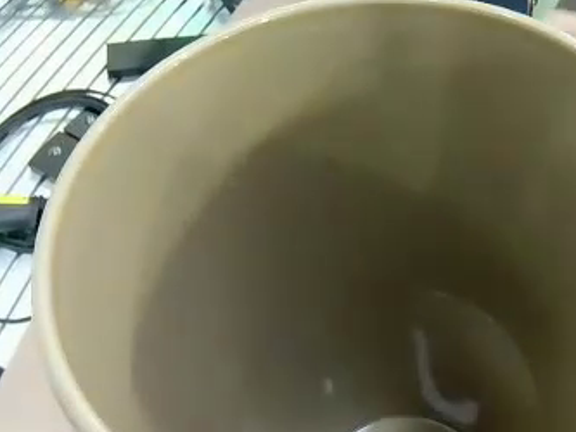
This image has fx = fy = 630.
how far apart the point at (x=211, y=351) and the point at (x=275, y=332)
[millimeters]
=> Roughly 21 mm in a straight line.
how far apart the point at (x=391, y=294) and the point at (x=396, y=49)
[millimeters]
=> Roughly 65 mm in a straight line.
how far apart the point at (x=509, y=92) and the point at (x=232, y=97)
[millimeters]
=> Roughly 50 mm in a straight line.
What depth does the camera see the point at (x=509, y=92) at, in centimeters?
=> The camera is 10.7 cm from the point at (x=509, y=92).
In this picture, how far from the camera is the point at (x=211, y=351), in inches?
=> That's 5.1 in.
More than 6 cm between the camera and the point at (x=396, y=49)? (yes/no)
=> yes
